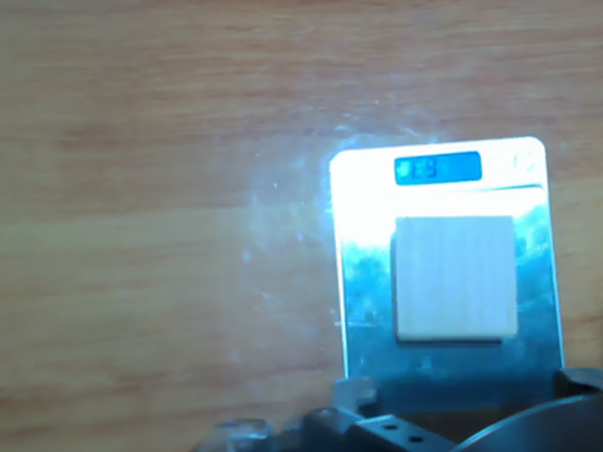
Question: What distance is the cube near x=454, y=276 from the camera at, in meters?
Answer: 0.266 m

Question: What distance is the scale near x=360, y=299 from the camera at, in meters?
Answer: 0.322 m

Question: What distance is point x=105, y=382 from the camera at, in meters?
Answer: 0.344 m

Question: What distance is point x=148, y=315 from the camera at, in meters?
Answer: 0.346 m

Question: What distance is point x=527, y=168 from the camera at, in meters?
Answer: 0.321 m

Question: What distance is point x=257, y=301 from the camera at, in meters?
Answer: 0.341 m

